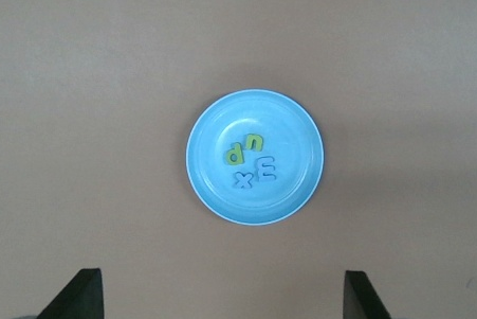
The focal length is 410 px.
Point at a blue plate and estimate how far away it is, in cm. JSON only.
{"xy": [256, 145], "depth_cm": 61.5}
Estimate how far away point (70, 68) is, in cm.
59.5
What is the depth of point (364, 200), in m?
0.636
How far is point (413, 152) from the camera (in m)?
0.631
